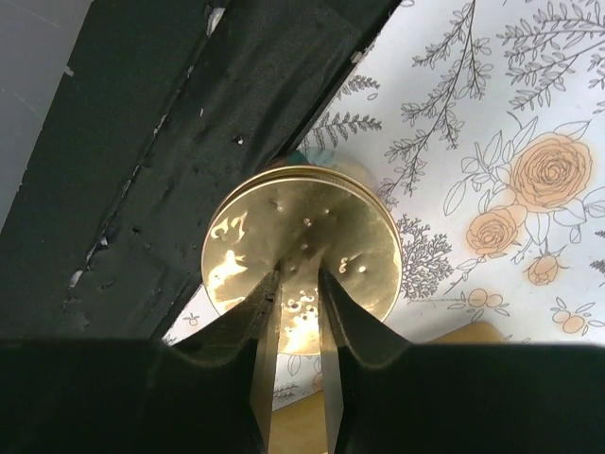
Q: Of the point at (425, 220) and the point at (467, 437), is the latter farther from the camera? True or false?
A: false
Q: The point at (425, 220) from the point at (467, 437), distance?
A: 0.187 m
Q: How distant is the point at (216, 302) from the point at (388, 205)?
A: 0.106 m
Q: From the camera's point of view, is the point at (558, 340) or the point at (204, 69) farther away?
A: the point at (558, 340)
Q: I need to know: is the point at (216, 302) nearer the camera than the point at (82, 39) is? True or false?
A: true
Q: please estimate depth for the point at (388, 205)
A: 0.206 m
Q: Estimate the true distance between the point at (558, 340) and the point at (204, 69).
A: 0.259 m
